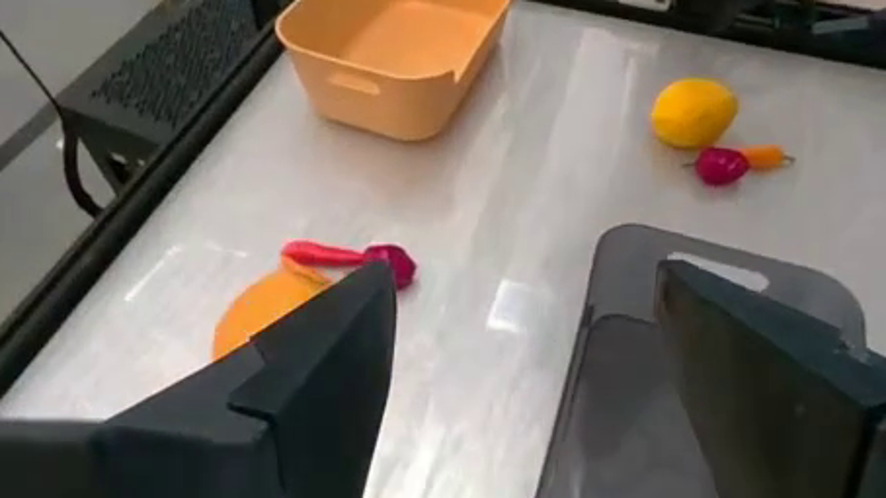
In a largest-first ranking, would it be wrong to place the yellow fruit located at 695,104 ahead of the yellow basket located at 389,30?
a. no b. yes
b.
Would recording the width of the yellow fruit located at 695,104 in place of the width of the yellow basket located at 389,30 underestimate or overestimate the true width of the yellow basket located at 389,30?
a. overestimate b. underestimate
b.
